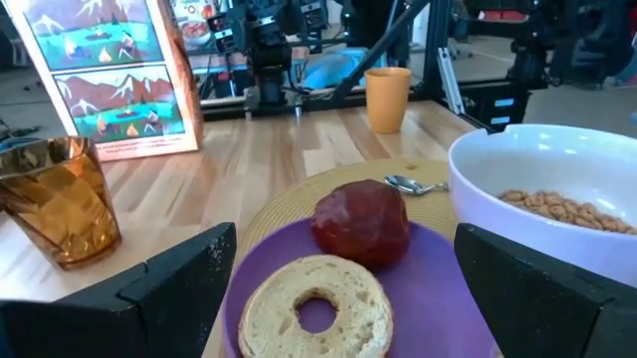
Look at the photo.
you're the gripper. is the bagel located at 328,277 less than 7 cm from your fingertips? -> No.
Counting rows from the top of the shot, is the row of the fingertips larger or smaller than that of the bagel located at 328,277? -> Smaller.
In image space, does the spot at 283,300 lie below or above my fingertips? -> Below.
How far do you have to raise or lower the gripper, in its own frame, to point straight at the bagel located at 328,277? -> Down by 10.2 cm.
